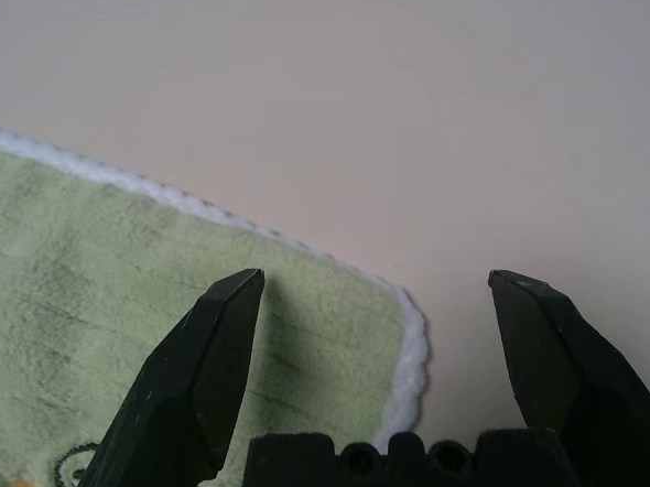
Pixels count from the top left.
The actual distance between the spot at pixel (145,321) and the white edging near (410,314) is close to 8 centimeters.
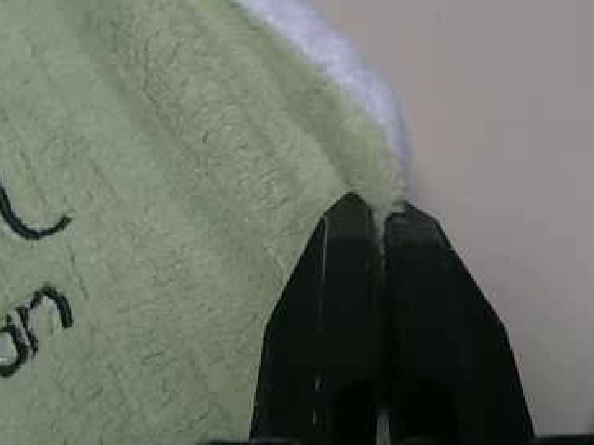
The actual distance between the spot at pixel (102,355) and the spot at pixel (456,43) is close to 13 centimeters.
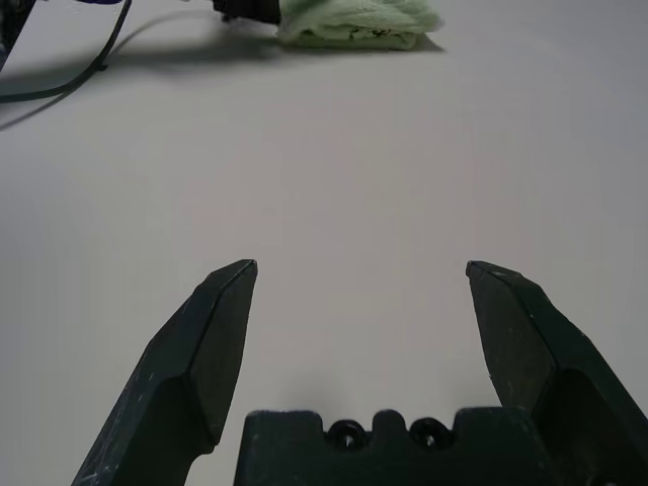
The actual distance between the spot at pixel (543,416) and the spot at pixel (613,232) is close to 20 centimeters.
